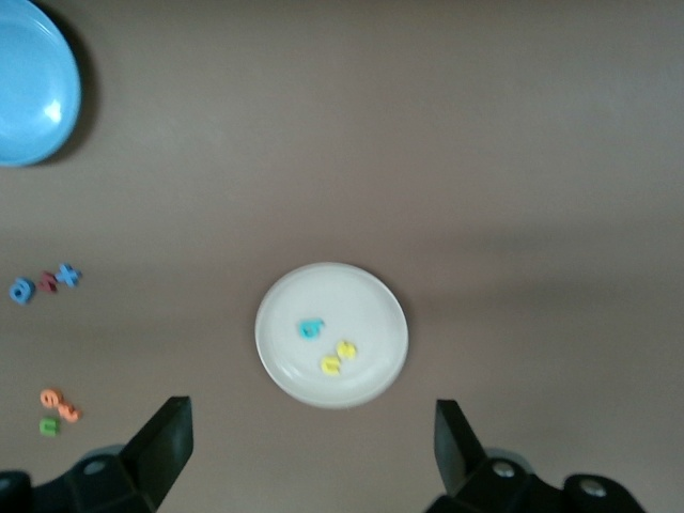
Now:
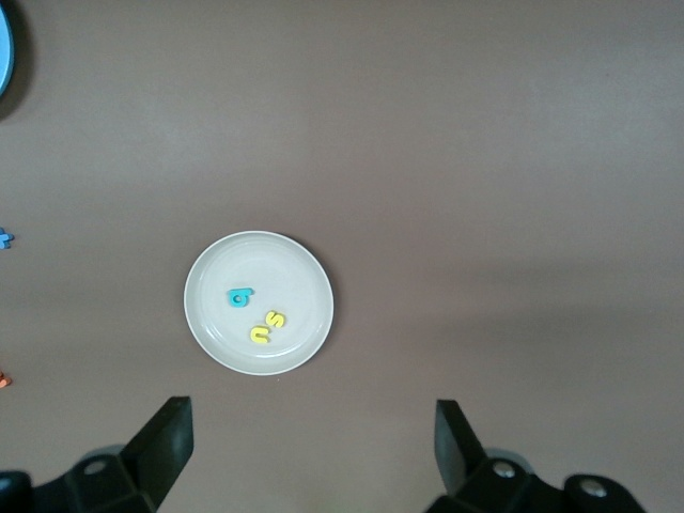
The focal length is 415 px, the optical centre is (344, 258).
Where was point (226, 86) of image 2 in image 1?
[294, 116]
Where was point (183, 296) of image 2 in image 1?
[254, 331]
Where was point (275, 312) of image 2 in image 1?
[346, 342]
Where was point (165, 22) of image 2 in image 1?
[230, 54]
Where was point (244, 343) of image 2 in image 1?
[315, 375]
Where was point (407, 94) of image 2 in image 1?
[482, 119]
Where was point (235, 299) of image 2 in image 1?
[306, 331]
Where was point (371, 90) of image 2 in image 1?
[444, 116]
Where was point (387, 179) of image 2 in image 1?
[461, 205]
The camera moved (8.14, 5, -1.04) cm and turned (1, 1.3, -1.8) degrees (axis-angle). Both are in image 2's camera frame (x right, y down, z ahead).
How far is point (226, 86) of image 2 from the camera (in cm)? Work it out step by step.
In image 1: (294, 116)
Lens distortion: small
Corrected for the turn = (294, 116) rotated by (-1, -1.3, 1.8) degrees = (289, 122)
Shift in x = 289 - 226 = 63 px
Pixels from centre = 289 - 344 = -55 px
Depth = (focal length · move right - pixels from centre · move ahead) / shift = (415 · 8.14 - (-55) · (-1.04)) / 63 = (3378.1 - 57.2) / 63 = 3320.9 / 63 = 52.7 cm
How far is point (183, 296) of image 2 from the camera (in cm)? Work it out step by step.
In image 1: (254, 331)
Lens distortion: small
Corrected for the turn = (254, 331) rotated by (-1, -1.3, 1.8) degrees = (241, 336)
Shift in x = 241 - 183 = 58 px
Pixels from centre = 241 - 344 = -103 px
Depth = (focal length · move right - pixels from centre · move ahead) / shift = (415 · 8.14 - (-103) · (-1.04)) / 58 = (3378.1 - 107.12) / 58 = 3270.98 / 58 = 56.4 cm
